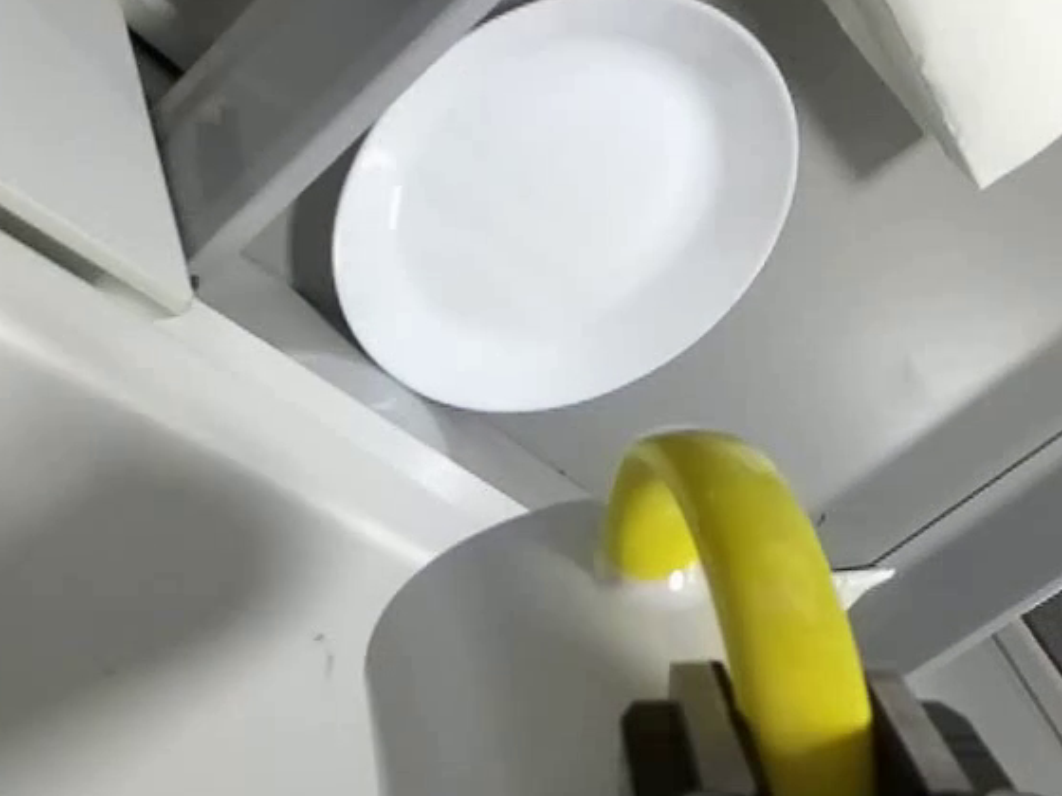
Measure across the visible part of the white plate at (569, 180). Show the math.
Real size ≈ 18.4 cm
Edge pixels: (392, 374), (740, 27)
Apparent size = √((740 - 392)² + (374 - 27)²) = 491 px
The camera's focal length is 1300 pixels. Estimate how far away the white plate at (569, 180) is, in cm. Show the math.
Depth = focal length × real size / apparent size = 1300 × 18.4 / 491 = 48.7 cm
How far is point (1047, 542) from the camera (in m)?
0.761
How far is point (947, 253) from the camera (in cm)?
61.1
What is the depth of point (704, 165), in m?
0.518
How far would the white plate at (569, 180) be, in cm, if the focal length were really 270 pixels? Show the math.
Depth = focal length × real size / apparent size = 270 × 18.4 / 491 = 10.1 cm
